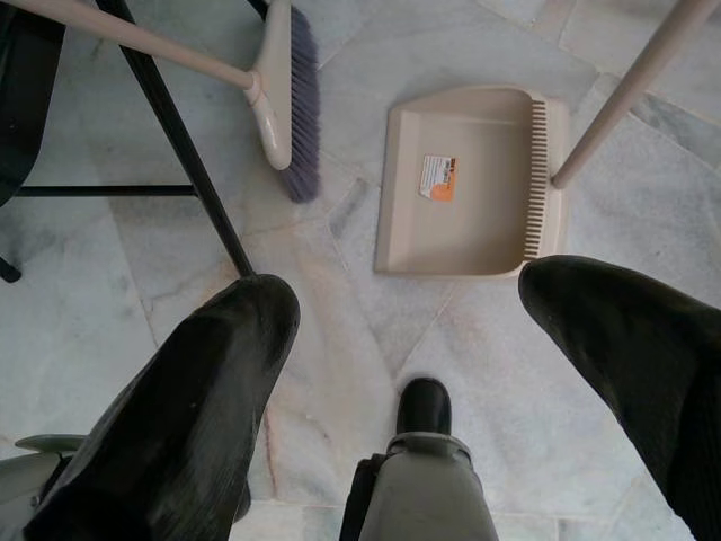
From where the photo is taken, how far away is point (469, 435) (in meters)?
0.627

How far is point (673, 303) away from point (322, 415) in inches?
24.94

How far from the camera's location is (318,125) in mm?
692

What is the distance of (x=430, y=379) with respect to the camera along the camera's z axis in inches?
25.19

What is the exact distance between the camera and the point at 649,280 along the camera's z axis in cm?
7.8

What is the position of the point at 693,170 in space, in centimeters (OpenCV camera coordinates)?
(45.5, -13.2, 62.1)

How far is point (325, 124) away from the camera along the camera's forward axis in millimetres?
695

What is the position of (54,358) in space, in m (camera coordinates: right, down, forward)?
(-0.495, 0.149, 0.732)

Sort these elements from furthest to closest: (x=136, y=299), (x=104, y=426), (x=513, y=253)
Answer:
1. (x=136, y=299)
2. (x=513, y=253)
3. (x=104, y=426)

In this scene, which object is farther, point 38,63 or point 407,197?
point 407,197

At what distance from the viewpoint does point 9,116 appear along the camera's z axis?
0.975 ft

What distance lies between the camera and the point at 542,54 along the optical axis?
26.07 inches

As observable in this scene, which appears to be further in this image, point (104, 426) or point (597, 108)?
point (597, 108)

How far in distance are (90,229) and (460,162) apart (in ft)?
1.955

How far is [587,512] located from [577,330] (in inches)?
25.78

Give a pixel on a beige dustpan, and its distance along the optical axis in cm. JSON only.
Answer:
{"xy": [462, 186], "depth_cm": 64.5}

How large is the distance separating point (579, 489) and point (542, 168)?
0.423 m

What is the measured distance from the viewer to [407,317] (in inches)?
25.67
